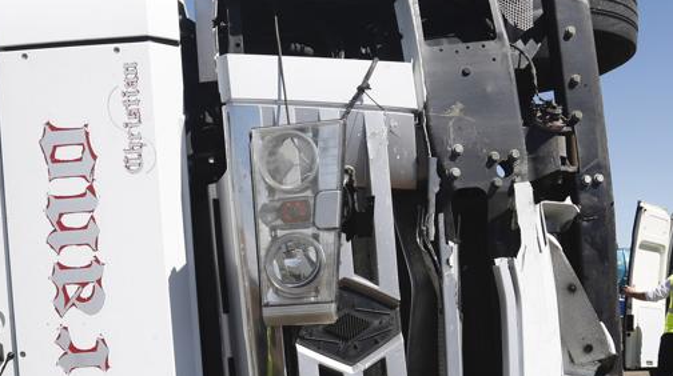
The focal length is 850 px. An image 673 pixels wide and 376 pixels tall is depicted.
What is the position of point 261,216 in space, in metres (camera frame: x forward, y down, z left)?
(2.03, 0.07, 0.18)

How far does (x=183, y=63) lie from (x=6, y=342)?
0.90m

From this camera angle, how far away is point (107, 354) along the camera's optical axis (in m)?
2.13

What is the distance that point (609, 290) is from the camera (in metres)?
2.51

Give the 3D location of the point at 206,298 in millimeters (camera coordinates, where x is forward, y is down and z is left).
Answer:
(2304, 304, 356)

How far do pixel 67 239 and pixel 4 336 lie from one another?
0.30 meters

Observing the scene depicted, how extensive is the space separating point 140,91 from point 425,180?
0.77 m

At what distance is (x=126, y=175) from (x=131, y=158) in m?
0.05

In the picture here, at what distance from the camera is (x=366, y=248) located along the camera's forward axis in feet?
7.08

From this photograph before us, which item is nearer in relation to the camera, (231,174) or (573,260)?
(231,174)

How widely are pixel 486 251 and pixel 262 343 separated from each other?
2.20 feet

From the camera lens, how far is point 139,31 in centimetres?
226

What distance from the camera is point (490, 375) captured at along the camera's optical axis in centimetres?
228

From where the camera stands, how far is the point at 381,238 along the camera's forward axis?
2.14 metres

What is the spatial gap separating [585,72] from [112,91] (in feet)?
4.47

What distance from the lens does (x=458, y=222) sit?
230 centimetres

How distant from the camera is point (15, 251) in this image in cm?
218

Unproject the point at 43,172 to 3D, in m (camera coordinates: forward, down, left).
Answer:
(2.20, -0.04, 0.75)

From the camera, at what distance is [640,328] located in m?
3.34
